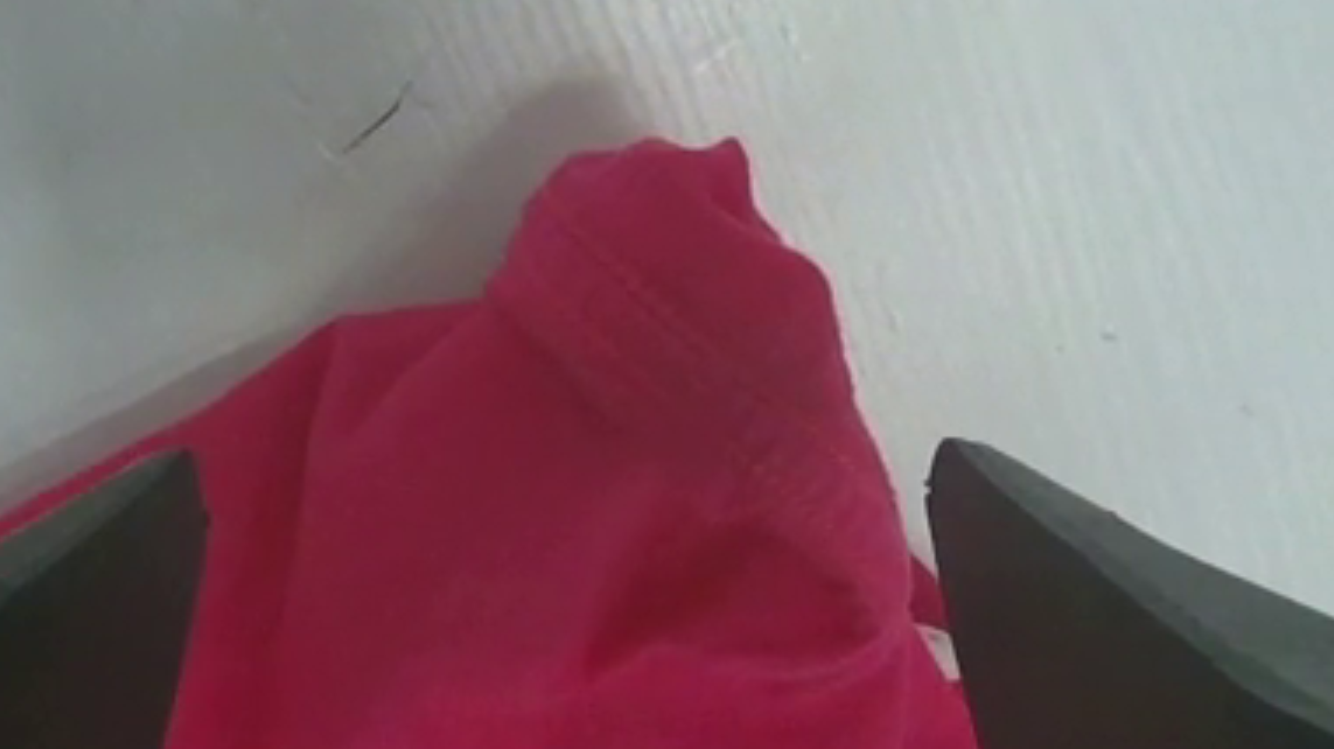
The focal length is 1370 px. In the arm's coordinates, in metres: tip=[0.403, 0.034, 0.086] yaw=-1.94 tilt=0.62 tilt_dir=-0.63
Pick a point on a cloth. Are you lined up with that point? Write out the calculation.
Cloth: at (656, 281)
Going straight down, the gripper lands at: (502, 343)
Gap right in the image: about 0.018 m
Gap up in the image: about 0.012 m
Image right, in the arm's axes = (cos(yaw), sin(yaw)) = (cos(-1.94), sin(-1.94)) = (-0.361, -0.933)
Image up, in the arm's axes = (-sin(yaw), cos(yaw)) = (0.933, -0.361)
Move = gap right * image right + gap up * image up = 0.018 * (-0.361, -0.933) + 0.012 * (0.933, -0.361) = (0.005, -0.021) m
New position = tip + move = (0.403, 0.034) + (0.005, -0.021) = (0.408, 0.013) m
Distance to move = sqrt(0.005^2 + (-0.021)^2) = 0.022 m
Lined up (within 0.02 m)? 0.022 >= 0.02, so no
